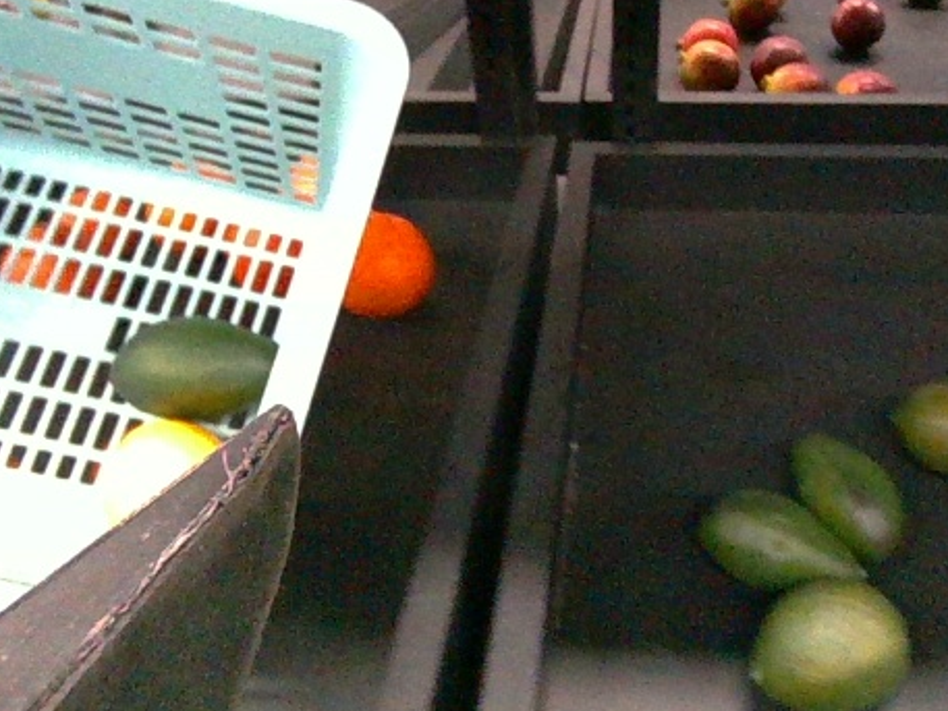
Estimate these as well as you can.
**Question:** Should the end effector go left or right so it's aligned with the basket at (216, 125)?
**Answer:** Easy: left.

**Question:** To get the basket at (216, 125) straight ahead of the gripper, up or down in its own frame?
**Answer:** It's down in the gripper's frame.

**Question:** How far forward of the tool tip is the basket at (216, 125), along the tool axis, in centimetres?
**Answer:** That'd be 35.8 cm.

